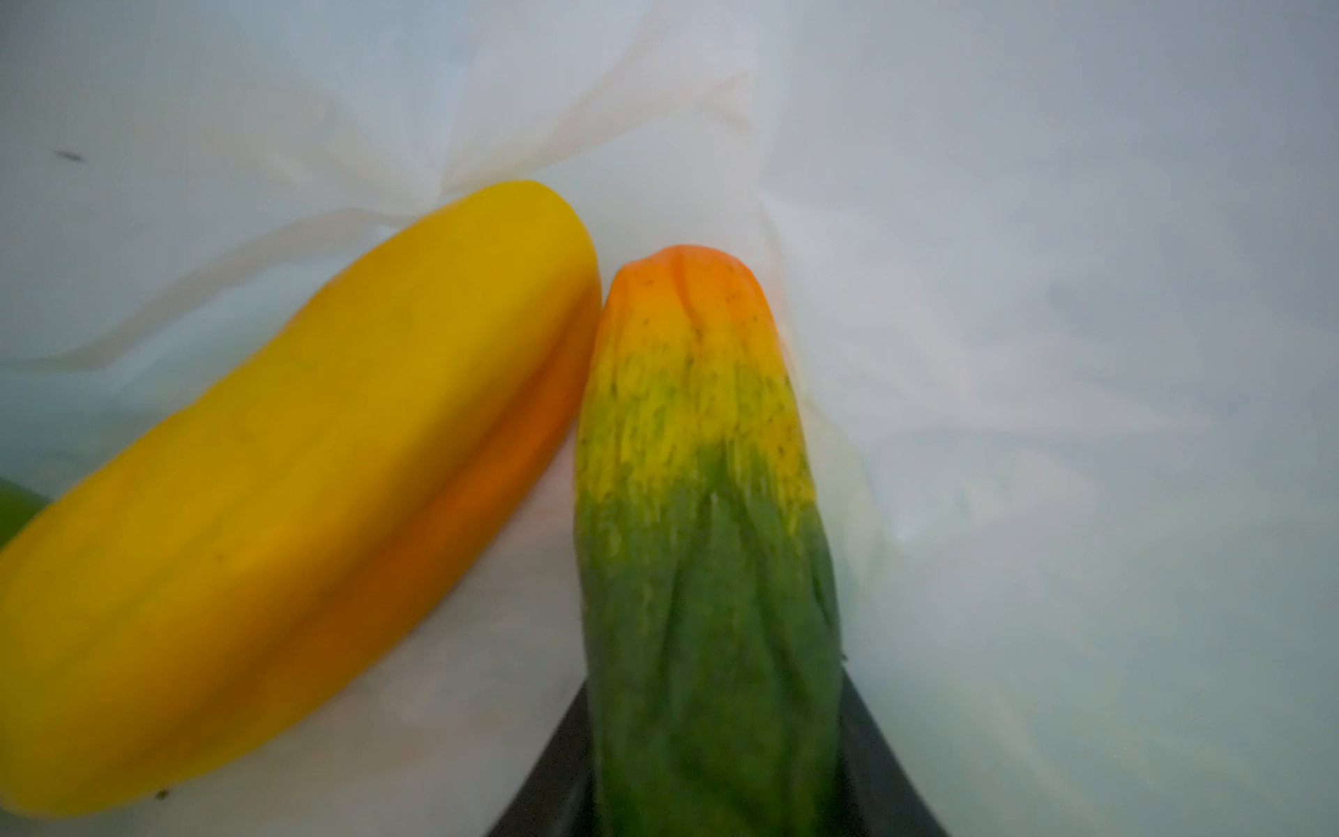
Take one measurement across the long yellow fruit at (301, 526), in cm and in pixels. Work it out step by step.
Physical span ≈ 5.4 cm
Endpoints: (199, 399), (394, 643)
Apparent span = √((394 − 199)² + (643 − 399)²) = 312 px
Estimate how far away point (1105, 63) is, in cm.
21.6
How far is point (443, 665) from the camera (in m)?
0.101
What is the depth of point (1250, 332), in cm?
14.5
